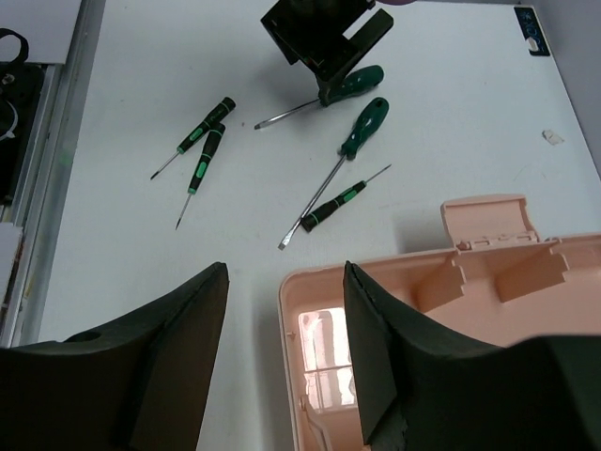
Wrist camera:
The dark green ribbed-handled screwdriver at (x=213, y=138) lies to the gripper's left.
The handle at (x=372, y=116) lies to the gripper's right.
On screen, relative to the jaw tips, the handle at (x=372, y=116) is higher.
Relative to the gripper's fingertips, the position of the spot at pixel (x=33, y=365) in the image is lower.
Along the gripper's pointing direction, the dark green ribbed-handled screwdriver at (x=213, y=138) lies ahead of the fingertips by 0.300 metres.
